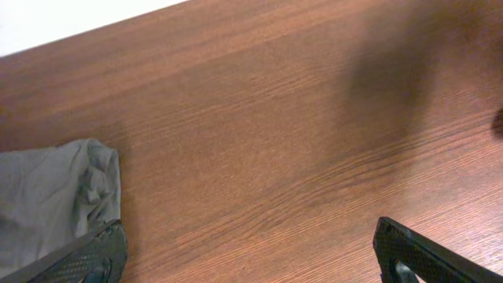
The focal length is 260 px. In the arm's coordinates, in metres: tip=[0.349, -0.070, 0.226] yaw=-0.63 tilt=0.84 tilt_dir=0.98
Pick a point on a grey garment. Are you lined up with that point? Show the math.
Grey garment: pixel (60, 181)
Spot straight below the gripper: (259, 241)
Offset right in the picture ≈ -0.231 m
Offset up in the picture ≈ 0.063 m
Picture right, in the arm's axes = (cos(yaw), sin(yaw)) = (cos(-0.63), sin(-0.63)) = (0.808, -0.589)
Picture up, in the arm's axes = (-sin(yaw), cos(yaw)) = (0.589, 0.808)
Move = offset right · picture right + offset up · picture up = -0.231 · (0.808, -0.589) + 0.063 · (0.589, 0.808) = (-0.150, 0.187) m
Target = tip + move = (0.349, -0.070) + (-0.150, 0.187) = (0.199, 0.117) m
Length of the move = √((-0.150)² + 0.187²) = 0.240 m
Lined up (within 0.02 m)? 0.240 ≥ 0.02, so no
